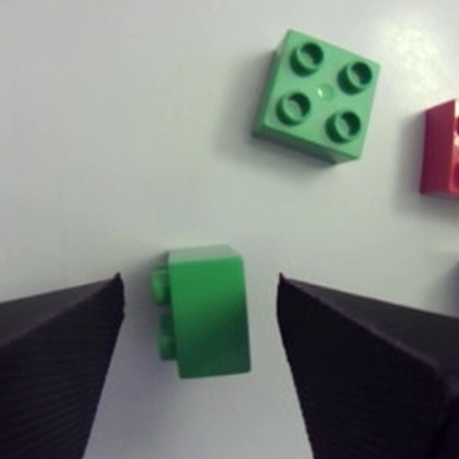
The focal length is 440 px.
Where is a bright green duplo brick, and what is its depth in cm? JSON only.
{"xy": [198, 280], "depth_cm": 10.4}
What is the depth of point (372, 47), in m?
0.147
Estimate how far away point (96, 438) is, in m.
0.134
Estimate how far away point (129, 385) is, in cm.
13.6
